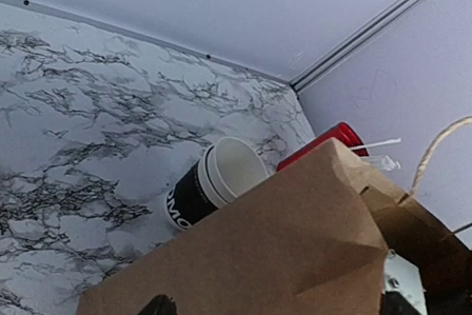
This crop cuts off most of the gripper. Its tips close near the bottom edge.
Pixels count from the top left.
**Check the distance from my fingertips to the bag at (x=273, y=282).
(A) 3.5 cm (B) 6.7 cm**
(B)

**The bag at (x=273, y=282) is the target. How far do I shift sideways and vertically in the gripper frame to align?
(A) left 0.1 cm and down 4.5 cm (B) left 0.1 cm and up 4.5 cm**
(A)

